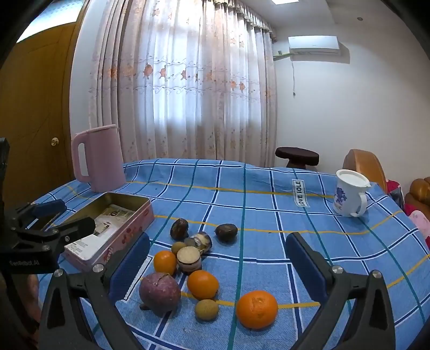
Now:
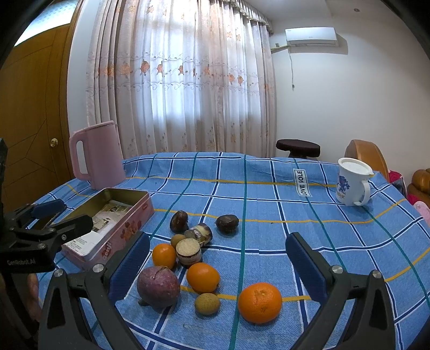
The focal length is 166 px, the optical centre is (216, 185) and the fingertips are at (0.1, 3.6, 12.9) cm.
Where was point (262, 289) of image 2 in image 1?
[259, 296]
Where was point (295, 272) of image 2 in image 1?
[291, 281]
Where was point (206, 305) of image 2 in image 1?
[206, 311]
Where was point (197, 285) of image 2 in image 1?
[197, 291]
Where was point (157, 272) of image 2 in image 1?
[159, 279]
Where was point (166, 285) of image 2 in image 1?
[168, 291]
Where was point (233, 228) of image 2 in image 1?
[232, 237]
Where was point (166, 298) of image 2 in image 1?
[168, 303]
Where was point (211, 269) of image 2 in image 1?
[210, 276]
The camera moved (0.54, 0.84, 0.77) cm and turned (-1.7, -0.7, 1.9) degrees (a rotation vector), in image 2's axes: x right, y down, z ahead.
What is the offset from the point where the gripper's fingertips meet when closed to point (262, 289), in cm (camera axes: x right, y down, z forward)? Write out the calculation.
Match in image 1: (259, 296)
Lens distortion: too large to triangulate
Estimated depth ≈ 14.0 cm
Right of the camera ≈ 4.6 cm
Down from the camera ≈ 10.6 cm
From the fingertips = (right, down, depth) - fingertips = (4.6, 10.6, 14.0) - (0.1, 3.6, 12.9) = (4.5, 7.0, 1.1) cm
Between the fingers? no
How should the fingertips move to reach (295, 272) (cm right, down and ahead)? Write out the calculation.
Match in image 1: (291, 281)
Lens distortion: too large to triangulate
Estimated depth ≈ 18.1 cm
Right of the camera ≈ 10.6 cm
Down from the camera ≈ 11.7 cm
From the fingertips = (right, down, depth) - fingertips = (10.6, 11.7, 18.1) - (0.1, 3.6, 12.9) = (10.5, 8.1, 5.2) cm
Between the fingers? no
